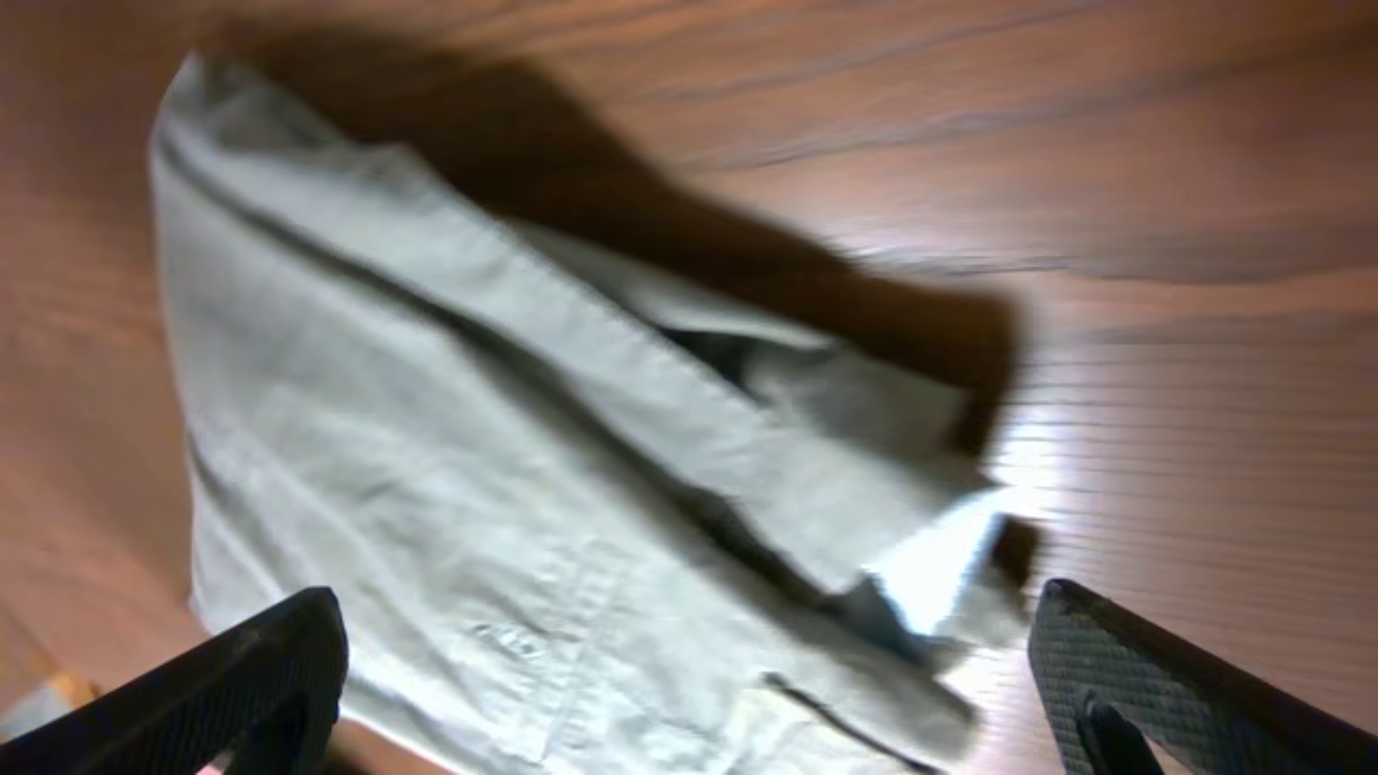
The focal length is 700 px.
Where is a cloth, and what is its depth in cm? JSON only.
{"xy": [524, 442], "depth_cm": 18.9}
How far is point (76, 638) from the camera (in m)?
0.727
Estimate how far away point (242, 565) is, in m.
0.281
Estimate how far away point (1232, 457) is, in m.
0.148
